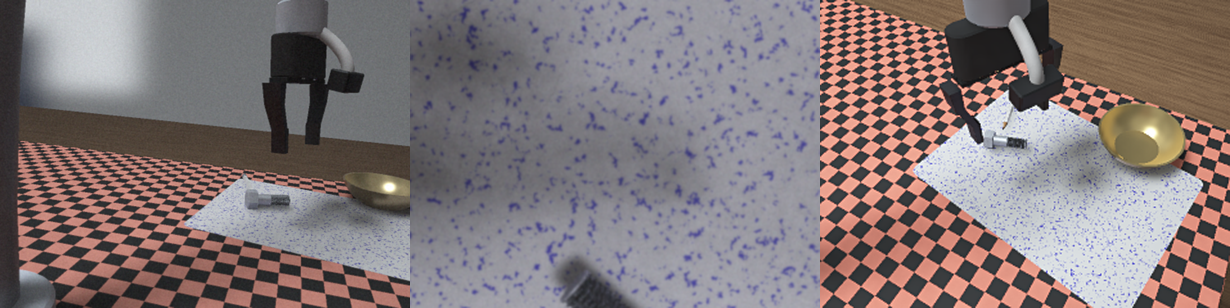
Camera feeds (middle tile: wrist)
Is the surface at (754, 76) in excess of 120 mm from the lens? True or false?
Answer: True.
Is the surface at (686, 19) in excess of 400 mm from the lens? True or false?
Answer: False.
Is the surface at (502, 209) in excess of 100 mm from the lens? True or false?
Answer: True.
